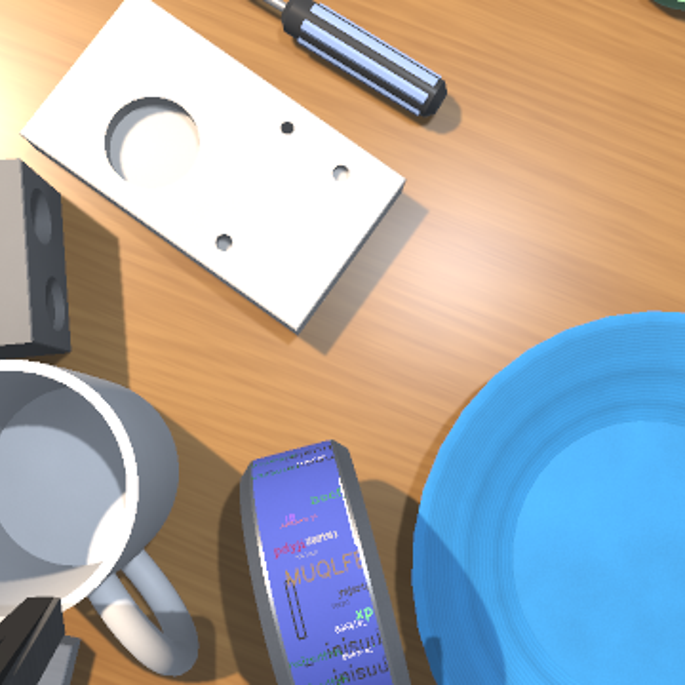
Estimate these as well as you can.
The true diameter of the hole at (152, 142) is 3.5cm.
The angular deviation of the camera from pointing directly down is 6 degrees.
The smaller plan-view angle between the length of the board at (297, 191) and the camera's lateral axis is 35 degrees.
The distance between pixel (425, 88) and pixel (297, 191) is 6.2cm.
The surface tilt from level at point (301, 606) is 5 degrees.
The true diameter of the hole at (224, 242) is 0.6cm.
